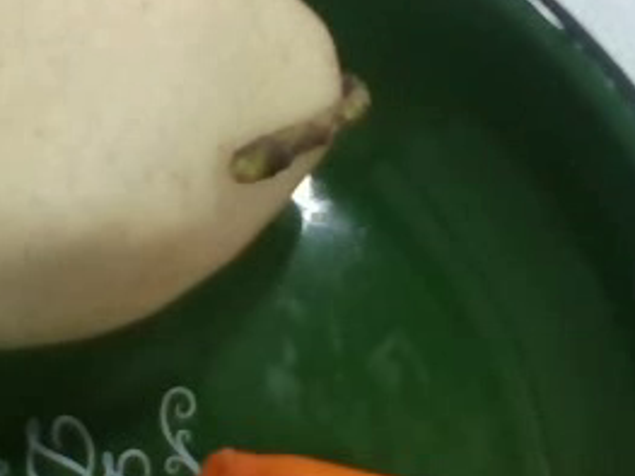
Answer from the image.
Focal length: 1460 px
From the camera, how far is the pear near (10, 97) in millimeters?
Approx. 198 mm
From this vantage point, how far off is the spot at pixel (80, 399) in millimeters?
Approx. 248 mm
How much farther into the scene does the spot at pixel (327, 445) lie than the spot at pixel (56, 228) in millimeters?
Approx. 53 mm
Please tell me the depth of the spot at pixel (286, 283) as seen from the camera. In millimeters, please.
Approx. 260 mm
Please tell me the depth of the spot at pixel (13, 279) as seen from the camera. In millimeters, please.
Approx. 204 mm
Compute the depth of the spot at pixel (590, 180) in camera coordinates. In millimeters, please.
Approx. 254 mm
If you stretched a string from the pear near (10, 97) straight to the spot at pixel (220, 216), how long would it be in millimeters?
Approx. 36 mm
